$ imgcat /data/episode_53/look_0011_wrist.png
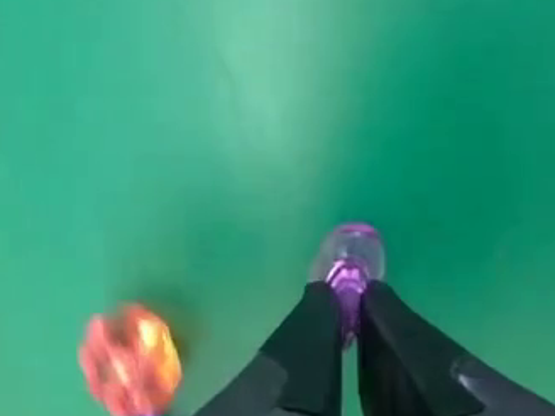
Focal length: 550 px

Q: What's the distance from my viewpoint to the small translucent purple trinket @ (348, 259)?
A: 0.105 m
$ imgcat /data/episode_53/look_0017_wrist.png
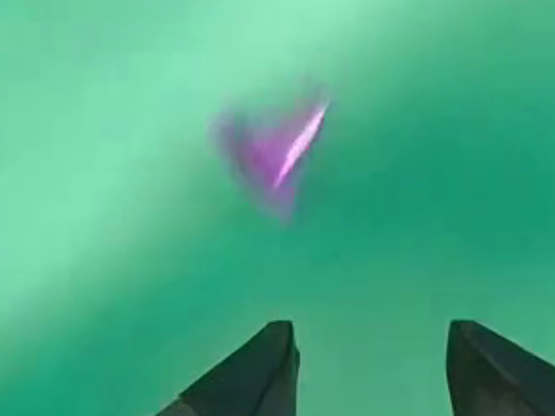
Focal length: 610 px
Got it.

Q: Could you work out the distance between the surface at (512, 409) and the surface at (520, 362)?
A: 0.010 m
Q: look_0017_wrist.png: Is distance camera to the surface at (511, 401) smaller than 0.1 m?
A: yes
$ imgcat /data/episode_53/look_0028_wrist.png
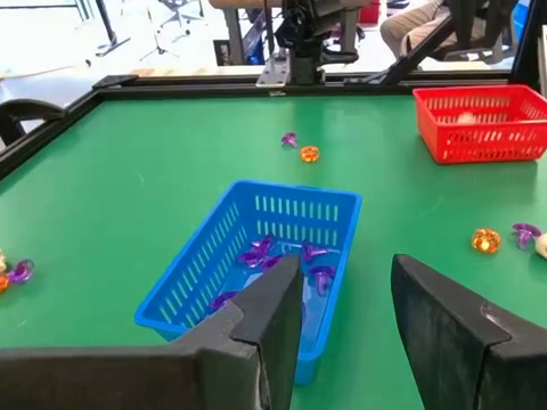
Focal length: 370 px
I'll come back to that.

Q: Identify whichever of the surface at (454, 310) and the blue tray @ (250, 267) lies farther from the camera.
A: the blue tray @ (250, 267)
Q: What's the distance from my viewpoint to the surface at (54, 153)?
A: 0.534 m
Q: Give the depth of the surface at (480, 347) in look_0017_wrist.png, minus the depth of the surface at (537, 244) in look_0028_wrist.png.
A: -0.207 m
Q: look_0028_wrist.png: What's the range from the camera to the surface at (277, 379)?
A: 0.073 m
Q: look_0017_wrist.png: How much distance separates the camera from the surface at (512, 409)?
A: 0.074 m
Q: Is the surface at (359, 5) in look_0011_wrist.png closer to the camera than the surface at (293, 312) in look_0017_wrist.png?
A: yes
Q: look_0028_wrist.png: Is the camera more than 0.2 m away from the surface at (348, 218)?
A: yes
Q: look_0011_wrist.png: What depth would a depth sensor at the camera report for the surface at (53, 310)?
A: 0.123 m
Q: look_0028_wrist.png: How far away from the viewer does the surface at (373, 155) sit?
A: 0.457 m
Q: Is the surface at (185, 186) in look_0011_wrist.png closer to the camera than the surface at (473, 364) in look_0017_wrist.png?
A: no
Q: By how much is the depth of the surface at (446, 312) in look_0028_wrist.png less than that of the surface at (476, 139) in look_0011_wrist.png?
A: 0.037 m
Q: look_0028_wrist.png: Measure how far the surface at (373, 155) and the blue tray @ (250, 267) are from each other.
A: 0.234 m
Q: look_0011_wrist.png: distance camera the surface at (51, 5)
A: 0.110 m
